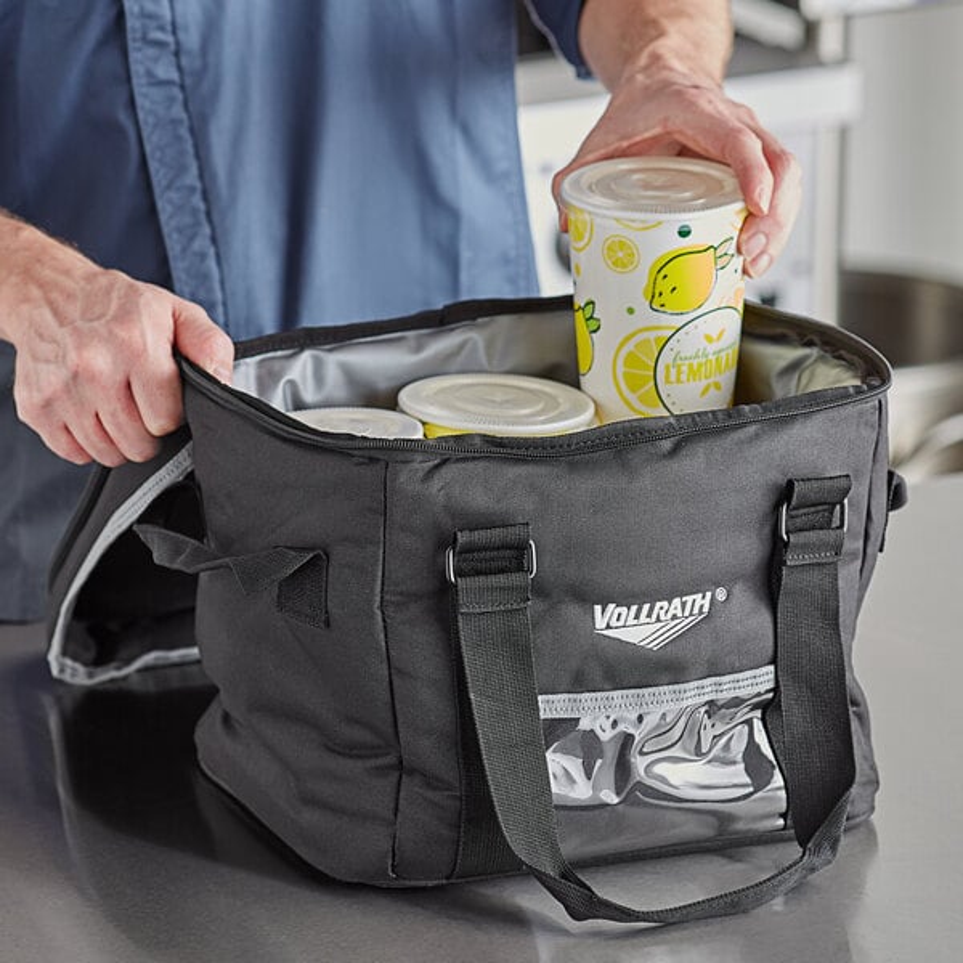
Prompt: How much distance separates the camera from the insulated cooler bag at (506, 607)? Measure in m.
Response: Approximately 1.29 m.

Prompt: How much is the distance from the white plastic lid at (498, 403) to the bag handle at (788, 715)? Measure in m.
Response: Approximately 0.23 m.

Prompt: Any idea how far the insulated cooler bag at (506, 607) is from the paper cup with lemon print at (655, 283)? Measure in m.
Response: Approximately 0.21 m.

